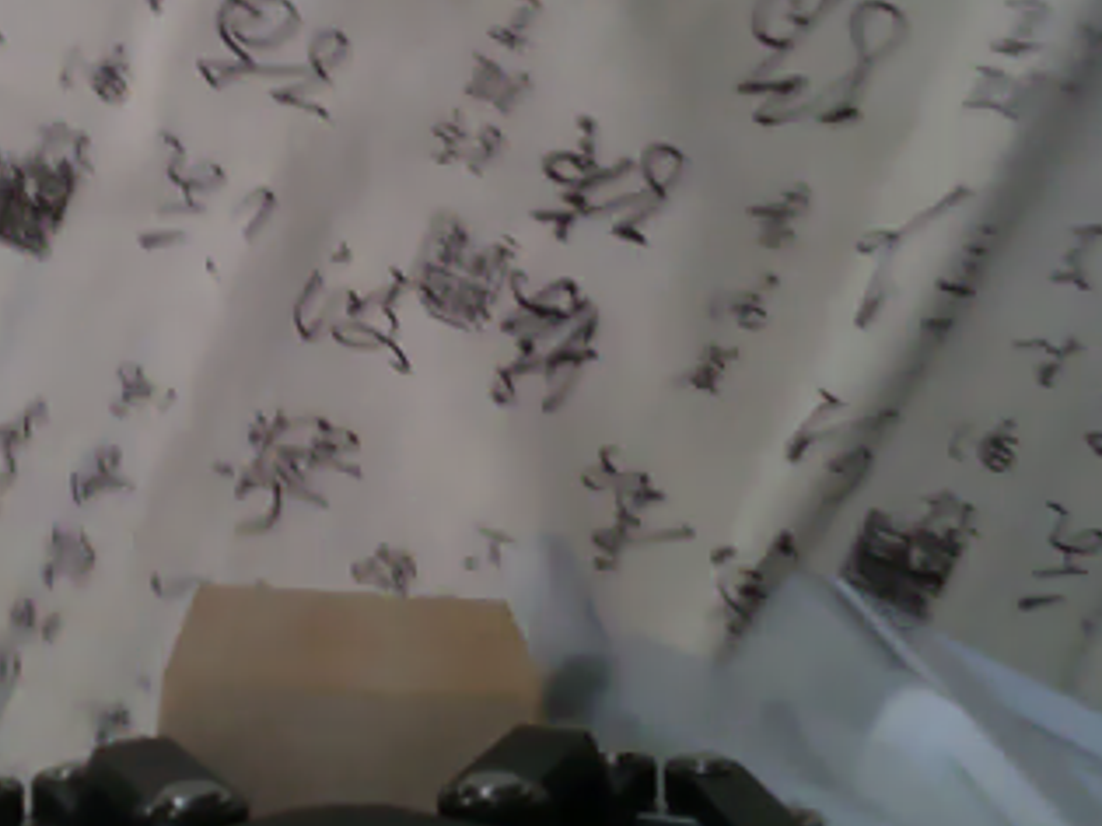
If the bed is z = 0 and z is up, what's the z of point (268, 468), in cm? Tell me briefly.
Its height is 0.0cm.
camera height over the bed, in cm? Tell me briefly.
The camera is at 47.7cm.
